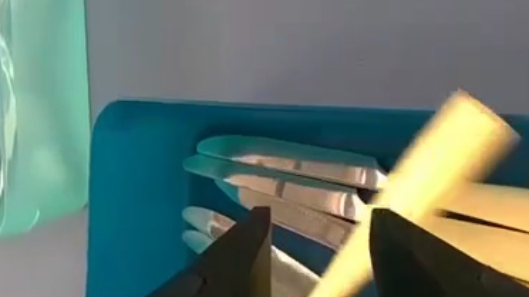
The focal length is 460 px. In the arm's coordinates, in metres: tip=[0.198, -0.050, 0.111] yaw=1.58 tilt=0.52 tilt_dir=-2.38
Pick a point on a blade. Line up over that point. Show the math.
Blade: pixel (334, 165)
Going straight down, the gripper lands at: (394, 190)
Offset right in the picture ≈ -0.025 m
Offset up in the picture ≈ 0.012 m
Picture right, in the arm's axes = (cos(yaw), sin(yaw)) = (cos(1.58), sin(1.58)) = (-0.009, 1.000)
Picture up, in the arm's axes = (-sin(yaw), cos(yaw)) = (-1.000, -0.009)
Move = offset right × picture right + offset up × picture up = -0.025 × (-0.009, 1.000) + 0.012 × (-1.000, -0.009) = (-0.012, -0.025) m
New position = tip + move = (0.198, -0.050) + (-0.012, -0.025) = (0.186, -0.075) m
Length of the move = √((-0.012)² + (-0.025)²) = 0.028 m
Lined up before the move (within 0.02 m)? 0.028 ≥ 0.02, so no
